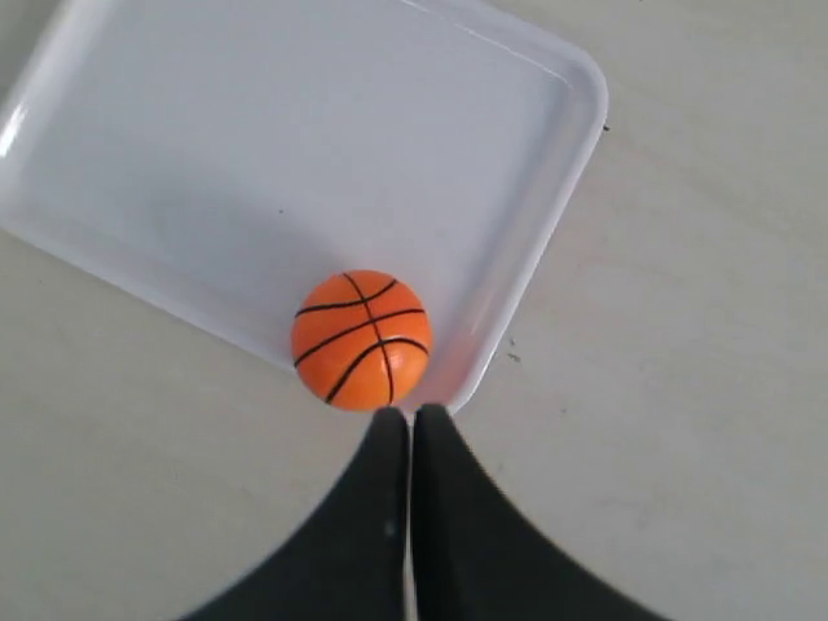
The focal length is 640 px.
| the white tray at 260,155 forward distance from tips along the approach axis (inches) | 8.6 |
| fingertips → the orange ball at 360,337 (inches) | 5.1 |
| lateral and vertical end effector move to the white tray at 260,155 (inches; positive means right and down) | -2.8, -0.8 |
